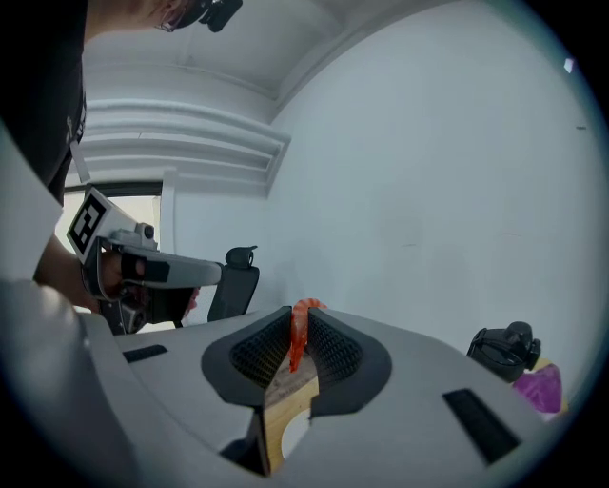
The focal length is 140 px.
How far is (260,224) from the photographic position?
1540 millimetres

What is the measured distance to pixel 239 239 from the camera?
1.38 meters

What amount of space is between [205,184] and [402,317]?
1.80 metres

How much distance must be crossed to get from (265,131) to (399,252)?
1.35 metres

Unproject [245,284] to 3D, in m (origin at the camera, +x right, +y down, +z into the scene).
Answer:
(-0.358, 0.277, 0.848)

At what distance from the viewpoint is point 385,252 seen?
65.0cm

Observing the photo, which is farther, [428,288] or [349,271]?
[349,271]

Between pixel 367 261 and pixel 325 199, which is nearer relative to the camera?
pixel 367 261

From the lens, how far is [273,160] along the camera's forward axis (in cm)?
144.2

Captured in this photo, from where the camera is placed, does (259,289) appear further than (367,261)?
Yes

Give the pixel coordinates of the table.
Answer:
(283,401)

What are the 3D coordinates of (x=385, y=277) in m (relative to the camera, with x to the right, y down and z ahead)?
(0.417, 0.188, 0.653)

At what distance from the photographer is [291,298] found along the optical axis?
131.8 centimetres

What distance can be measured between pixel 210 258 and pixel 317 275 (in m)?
0.97

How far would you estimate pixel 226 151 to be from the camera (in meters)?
1.22

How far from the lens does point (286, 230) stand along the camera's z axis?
1.30 m

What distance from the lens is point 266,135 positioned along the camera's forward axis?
110.2cm

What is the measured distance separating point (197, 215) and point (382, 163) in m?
1.46
